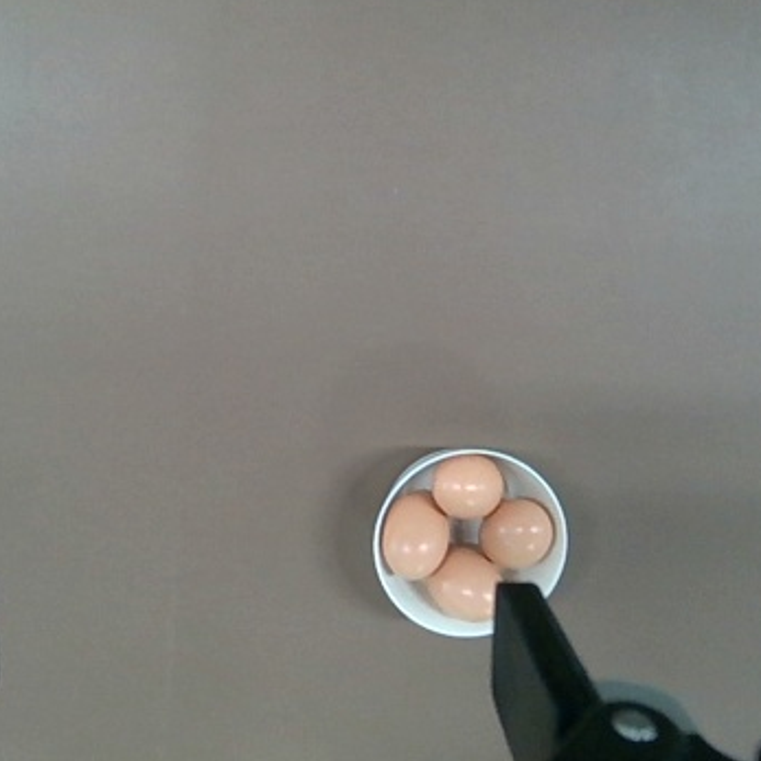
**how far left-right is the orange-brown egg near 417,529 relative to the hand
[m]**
The arm's lateral step to align the jaws with the orange-brown egg near 417,529 is 0.080 m to the right.

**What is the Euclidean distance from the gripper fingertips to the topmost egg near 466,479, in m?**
Right now, the topmost egg near 466,479 is 0.367 m from the gripper tips.

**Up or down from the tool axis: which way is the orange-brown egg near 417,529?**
In gripper coordinates, the vertical direction toward the orange-brown egg near 417,529 is down.

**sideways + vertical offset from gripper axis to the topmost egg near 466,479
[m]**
In the tool frame, pointing the fingers straight at the topmost egg near 466,479 calls for a shift of 0.109 m to the right and 0.094 m down.

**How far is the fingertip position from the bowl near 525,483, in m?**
Measured at the fingertips, my distance to the bowl is 0.400 m.

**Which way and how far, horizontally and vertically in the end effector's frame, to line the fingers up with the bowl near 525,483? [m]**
The sideways and vertical offset from the gripper's axis to the bowl near 525,483 is 0.150 m to the right and 0.103 m down.

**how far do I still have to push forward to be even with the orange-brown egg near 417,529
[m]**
The gripper's remaining advance to be level with the orange-brown egg near 417,529 is 0.337 m.

